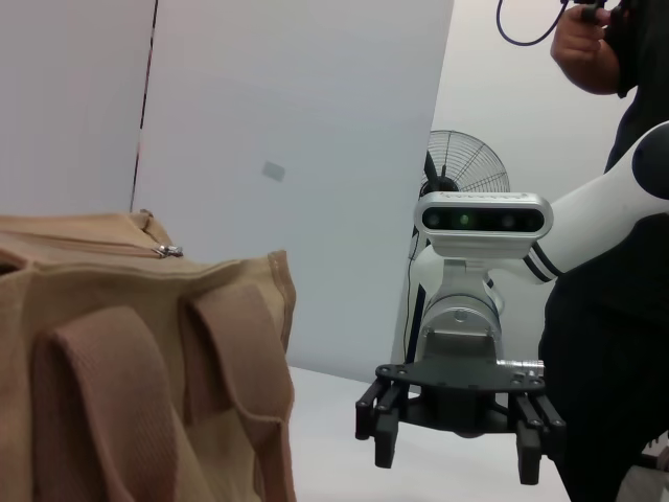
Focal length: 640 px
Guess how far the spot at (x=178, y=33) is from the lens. Roughly 0.87 m
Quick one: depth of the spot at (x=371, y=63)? Roughly 0.85 m
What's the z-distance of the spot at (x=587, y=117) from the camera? Roughly 1.93 m
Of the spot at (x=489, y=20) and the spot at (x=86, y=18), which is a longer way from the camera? The spot at (x=489, y=20)
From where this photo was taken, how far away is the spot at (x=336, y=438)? Roughly 0.69 m
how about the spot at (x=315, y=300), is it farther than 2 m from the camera No
